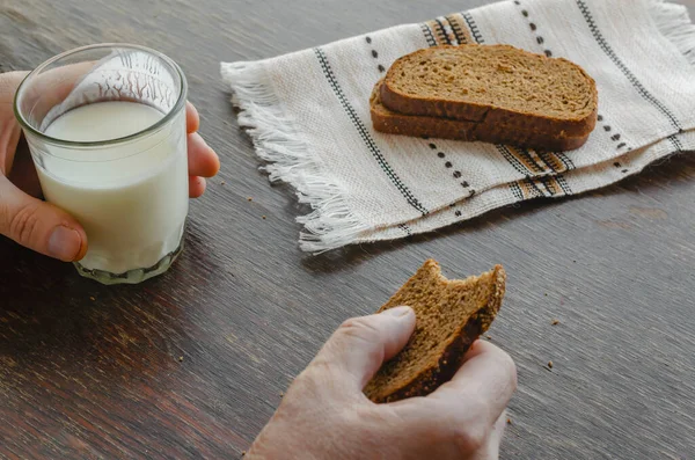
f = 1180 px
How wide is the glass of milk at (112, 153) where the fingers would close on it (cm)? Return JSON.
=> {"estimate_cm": 6}
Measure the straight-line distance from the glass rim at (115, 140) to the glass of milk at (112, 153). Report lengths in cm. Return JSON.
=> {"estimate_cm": 1}
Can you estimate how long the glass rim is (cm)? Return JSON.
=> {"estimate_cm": 7}
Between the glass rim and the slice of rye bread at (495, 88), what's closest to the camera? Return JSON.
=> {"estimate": "glass rim"}
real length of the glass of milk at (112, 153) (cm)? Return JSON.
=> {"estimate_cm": 10}
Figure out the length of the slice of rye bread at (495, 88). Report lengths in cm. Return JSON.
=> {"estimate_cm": 11}
